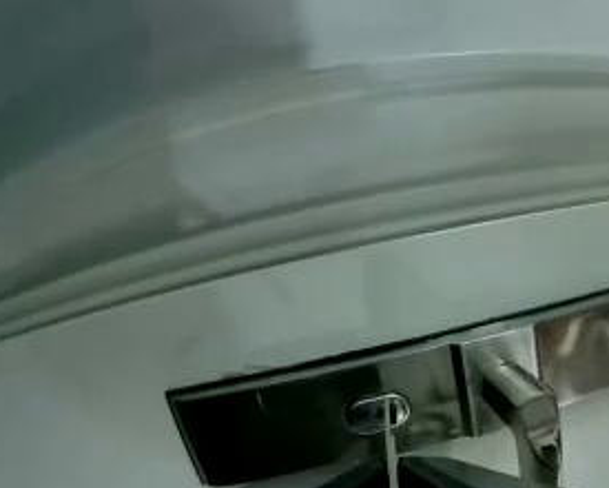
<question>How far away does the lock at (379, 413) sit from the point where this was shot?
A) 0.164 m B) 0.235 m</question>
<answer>A</answer>
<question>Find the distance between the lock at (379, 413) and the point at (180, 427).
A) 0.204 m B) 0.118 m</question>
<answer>B</answer>
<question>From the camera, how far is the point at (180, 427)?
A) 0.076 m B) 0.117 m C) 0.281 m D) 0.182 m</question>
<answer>D</answer>
